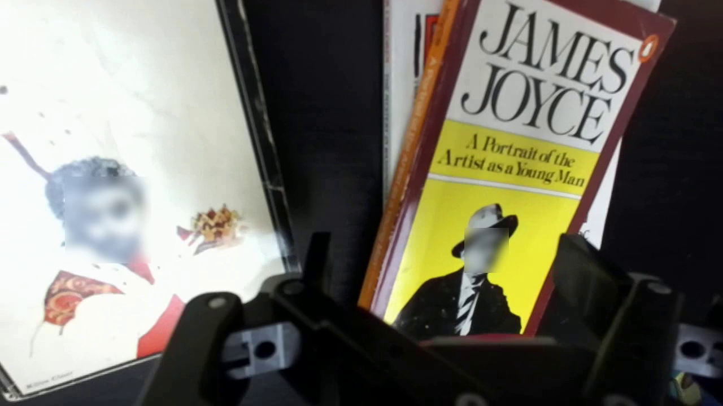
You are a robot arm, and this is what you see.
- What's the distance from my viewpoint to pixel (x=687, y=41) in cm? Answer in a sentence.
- Pixel (x=687, y=41) appears at a camera distance of 22.9 cm.
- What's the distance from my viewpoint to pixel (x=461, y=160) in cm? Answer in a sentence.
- Pixel (x=461, y=160) appears at a camera distance of 17.6 cm.
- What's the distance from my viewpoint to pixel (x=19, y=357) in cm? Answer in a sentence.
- Pixel (x=19, y=357) appears at a camera distance of 15.2 cm.
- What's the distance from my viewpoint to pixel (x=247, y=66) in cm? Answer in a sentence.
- Pixel (x=247, y=66) appears at a camera distance of 14.3 cm.
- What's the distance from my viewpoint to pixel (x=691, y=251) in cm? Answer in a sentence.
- Pixel (x=691, y=251) appears at a camera distance of 32.0 cm.
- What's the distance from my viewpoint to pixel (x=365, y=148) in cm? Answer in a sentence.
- Pixel (x=365, y=148) appears at a camera distance of 17.3 cm.
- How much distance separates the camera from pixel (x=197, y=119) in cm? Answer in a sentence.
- Pixel (x=197, y=119) appears at a camera distance of 14.4 cm.
